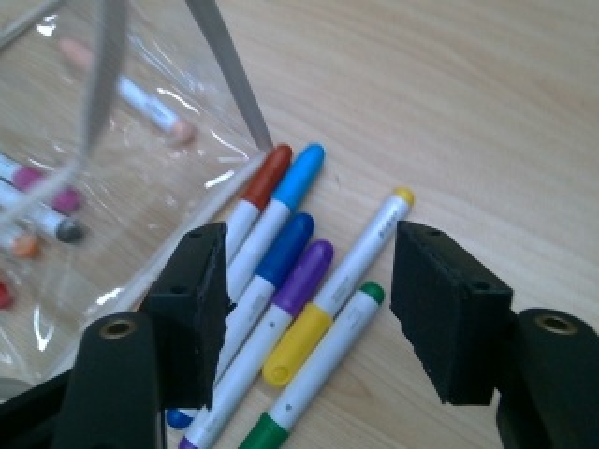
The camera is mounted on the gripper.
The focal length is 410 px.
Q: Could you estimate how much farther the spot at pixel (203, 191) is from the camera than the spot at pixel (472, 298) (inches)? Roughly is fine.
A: 8 in
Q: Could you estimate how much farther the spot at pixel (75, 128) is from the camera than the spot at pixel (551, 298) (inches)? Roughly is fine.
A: 2 in
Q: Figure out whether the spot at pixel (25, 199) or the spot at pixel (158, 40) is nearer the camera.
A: the spot at pixel (25, 199)
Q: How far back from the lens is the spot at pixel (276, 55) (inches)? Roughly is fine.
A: 12 in
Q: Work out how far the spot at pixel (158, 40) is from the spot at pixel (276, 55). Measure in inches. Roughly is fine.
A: 4 in
